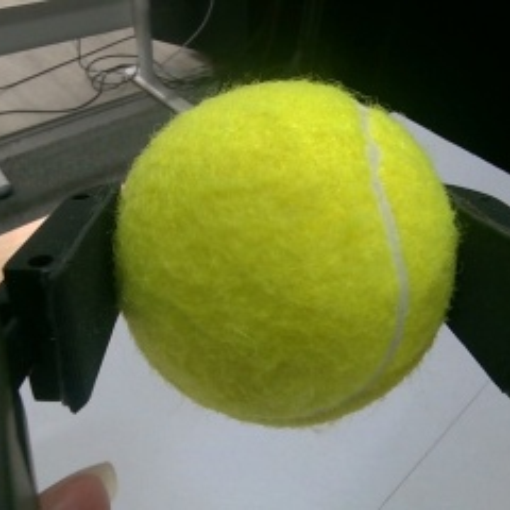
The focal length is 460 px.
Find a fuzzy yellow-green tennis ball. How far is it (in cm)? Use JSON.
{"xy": [285, 236], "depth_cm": 7.6}
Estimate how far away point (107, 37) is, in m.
2.375
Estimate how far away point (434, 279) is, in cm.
8.4
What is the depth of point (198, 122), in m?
0.087
